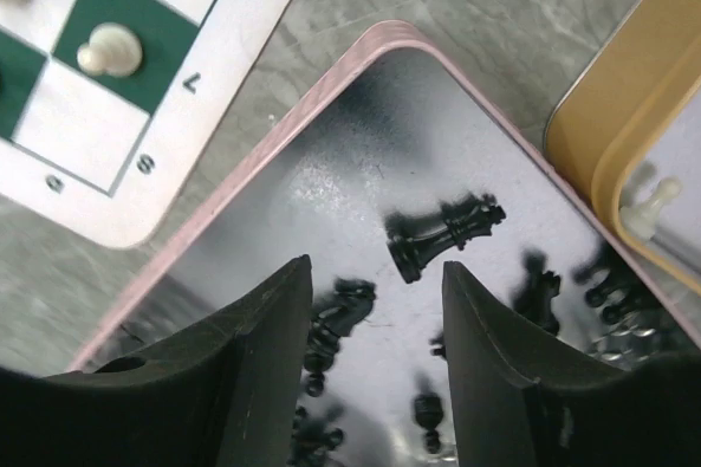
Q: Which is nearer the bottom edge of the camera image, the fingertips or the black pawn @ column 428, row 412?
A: the black pawn @ column 428, row 412
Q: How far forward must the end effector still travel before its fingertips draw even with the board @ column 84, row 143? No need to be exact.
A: 5 cm
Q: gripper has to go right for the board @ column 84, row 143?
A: nope
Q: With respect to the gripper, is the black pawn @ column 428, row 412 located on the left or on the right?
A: right
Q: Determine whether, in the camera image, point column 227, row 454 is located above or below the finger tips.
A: below
